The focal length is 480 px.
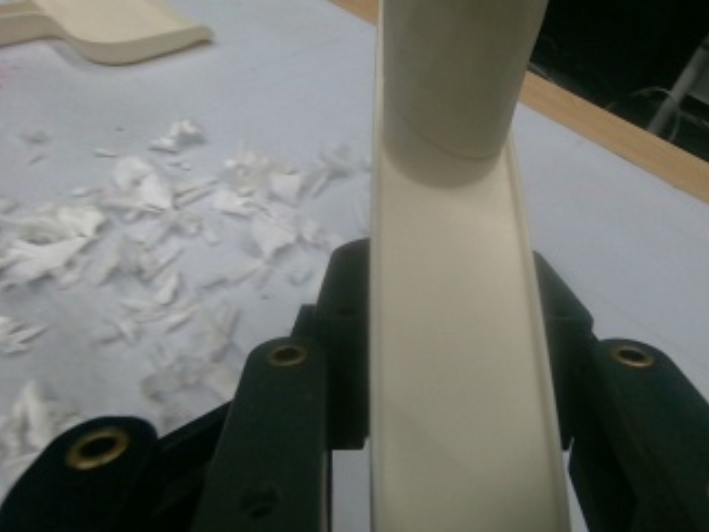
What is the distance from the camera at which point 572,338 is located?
0.08m

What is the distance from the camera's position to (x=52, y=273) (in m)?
0.26

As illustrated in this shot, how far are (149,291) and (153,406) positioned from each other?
64 millimetres

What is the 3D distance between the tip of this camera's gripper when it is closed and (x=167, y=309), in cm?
18.0

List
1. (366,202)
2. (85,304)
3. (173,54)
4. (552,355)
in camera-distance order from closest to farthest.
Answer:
1. (552,355)
2. (85,304)
3. (366,202)
4. (173,54)

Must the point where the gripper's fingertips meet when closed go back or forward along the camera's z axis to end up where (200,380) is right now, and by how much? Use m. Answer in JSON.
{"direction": "forward", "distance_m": 0.116}

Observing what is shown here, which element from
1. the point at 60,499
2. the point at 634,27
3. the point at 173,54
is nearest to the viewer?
the point at 60,499

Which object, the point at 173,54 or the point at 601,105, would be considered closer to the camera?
the point at 173,54

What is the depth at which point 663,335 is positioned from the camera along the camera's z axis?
26.3cm

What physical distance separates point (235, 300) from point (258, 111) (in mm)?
174

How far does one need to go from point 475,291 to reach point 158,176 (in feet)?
0.90

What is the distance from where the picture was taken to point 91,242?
0.27m

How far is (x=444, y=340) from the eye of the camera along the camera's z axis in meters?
0.07

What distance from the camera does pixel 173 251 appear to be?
0.28 metres

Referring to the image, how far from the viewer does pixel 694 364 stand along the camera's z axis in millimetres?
252

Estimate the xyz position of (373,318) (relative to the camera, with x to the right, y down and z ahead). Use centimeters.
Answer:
(0.3, 0.9, 7.9)

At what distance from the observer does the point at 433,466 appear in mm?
65

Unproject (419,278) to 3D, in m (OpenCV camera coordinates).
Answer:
(0.011, 0.002, 0.082)

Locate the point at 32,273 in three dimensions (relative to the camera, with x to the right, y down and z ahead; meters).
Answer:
(-0.162, 0.004, 0.255)

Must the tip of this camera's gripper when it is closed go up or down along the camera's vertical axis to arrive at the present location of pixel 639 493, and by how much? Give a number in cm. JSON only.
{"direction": "down", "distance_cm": 2.0}

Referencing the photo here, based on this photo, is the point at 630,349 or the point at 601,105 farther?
the point at 601,105

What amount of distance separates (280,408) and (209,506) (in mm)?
15

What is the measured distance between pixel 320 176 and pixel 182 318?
0.434 feet

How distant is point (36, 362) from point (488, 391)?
22.9cm

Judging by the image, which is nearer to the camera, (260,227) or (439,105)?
(439,105)

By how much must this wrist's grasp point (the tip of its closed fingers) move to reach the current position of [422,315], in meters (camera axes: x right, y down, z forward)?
(-0.007, 0.002, -0.033)

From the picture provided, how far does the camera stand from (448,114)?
0.291 feet
